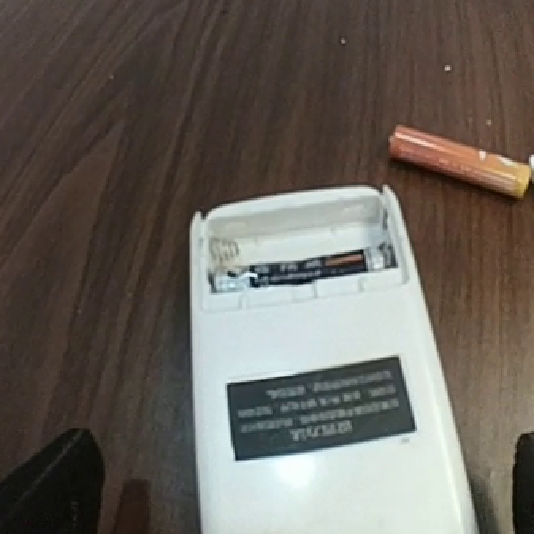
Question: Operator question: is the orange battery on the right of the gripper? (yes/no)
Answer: yes

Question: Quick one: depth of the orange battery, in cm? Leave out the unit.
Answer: 15.0

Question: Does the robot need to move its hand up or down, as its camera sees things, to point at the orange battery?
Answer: up

